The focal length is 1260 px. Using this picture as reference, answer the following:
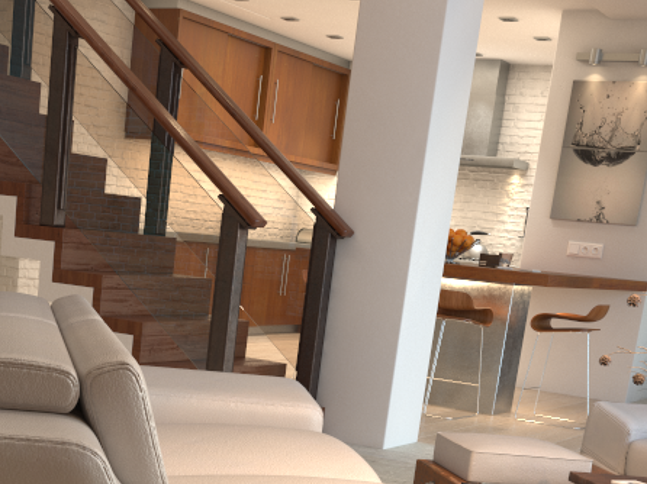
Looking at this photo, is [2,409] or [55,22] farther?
[55,22]

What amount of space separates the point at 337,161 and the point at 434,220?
7709mm

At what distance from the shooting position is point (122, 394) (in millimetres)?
2214

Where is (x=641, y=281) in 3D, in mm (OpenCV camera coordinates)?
(2321, 329, 9882)

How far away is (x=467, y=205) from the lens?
13.7m

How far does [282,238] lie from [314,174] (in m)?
7.81

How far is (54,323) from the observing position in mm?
3095

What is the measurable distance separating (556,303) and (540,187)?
90 centimetres

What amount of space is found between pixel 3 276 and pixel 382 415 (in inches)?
195

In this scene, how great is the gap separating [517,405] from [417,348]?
8.96ft

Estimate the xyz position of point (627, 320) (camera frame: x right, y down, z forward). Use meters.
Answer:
(2.30, 0.63, 10.13)

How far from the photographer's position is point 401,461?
6.10 metres

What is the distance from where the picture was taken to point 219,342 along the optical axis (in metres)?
5.72

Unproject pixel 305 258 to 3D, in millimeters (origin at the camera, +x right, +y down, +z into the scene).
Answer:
(-92, 86, 6597)

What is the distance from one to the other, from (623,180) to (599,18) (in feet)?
3.92

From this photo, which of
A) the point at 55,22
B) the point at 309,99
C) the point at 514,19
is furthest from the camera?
the point at 309,99

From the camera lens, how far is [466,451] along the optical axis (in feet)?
13.2

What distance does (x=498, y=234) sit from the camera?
44.3ft

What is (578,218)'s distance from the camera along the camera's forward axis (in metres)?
10.3

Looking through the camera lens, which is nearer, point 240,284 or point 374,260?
point 240,284

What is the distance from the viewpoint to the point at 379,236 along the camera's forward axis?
6.49 m

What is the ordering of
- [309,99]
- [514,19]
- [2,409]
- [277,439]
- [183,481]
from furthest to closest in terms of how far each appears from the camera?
[309,99], [514,19], [277,439], [183,481], [2,409]

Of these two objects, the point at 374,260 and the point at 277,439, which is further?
the point at 374,260
